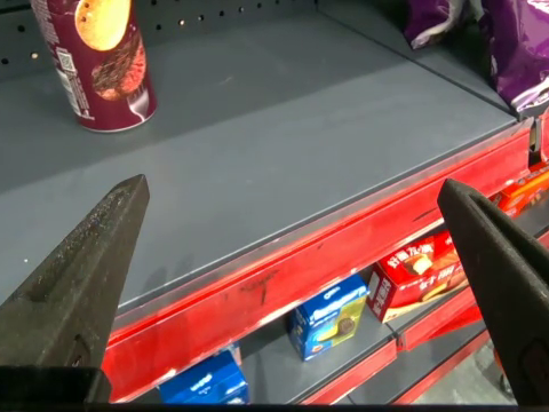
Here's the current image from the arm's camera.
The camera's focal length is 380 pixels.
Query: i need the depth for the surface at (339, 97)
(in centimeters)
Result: 33.6 centimeters.
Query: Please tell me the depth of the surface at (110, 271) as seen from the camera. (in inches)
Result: 3.7 inches or so.
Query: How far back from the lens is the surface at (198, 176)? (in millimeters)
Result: Somewhere near 248 millimeters.
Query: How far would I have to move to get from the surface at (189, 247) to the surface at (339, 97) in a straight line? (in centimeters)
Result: Best guess: 20.4 centimeters.
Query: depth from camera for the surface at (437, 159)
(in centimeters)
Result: Depth: 28.6 centimeters.
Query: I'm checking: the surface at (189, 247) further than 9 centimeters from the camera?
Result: yep
